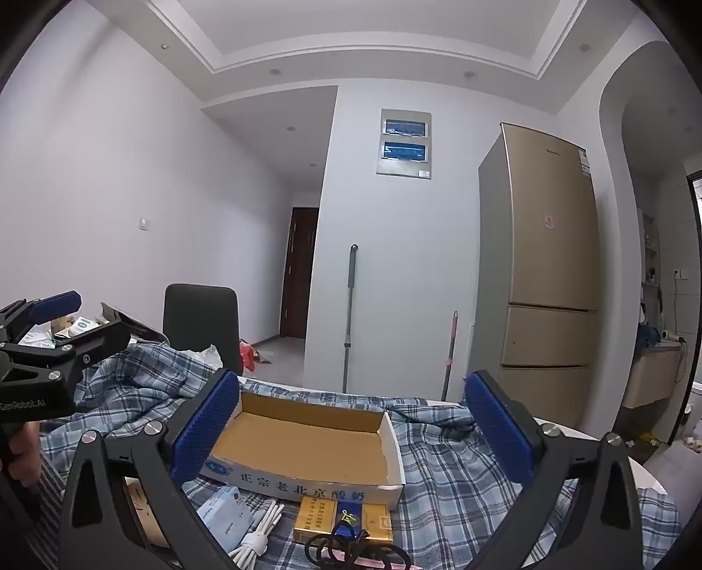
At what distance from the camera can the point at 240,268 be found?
3028mm

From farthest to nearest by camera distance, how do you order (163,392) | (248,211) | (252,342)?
(252,342), (248,211), (163,392)

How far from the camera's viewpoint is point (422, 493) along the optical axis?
229mm

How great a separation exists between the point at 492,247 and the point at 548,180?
443mm

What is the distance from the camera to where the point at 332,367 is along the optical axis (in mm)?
1520

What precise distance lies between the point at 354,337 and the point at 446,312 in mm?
540

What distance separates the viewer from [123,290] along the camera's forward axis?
1.363m

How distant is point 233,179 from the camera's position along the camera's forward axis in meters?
2.559

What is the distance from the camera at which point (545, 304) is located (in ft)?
2.918

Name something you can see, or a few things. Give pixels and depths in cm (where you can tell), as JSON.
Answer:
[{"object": "coiled white cable", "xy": [256, 532]}, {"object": "gold box", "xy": [342, 521], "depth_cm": 17.7}, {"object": "black cord", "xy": [351, 550]}, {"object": "small blue tissue pack", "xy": [226, 519]}]

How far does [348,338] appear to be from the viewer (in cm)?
149.4

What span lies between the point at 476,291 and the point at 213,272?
2358 mm

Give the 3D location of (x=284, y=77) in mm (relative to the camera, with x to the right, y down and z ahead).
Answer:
(-495, -1645, 1530)

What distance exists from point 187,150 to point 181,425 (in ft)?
8.132

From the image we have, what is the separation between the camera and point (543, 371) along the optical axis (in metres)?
0.884

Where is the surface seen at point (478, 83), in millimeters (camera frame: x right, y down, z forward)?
(923, -1498, 1321)

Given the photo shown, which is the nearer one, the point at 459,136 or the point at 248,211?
the point at 459,136

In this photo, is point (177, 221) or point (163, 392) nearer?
point (163, 392)
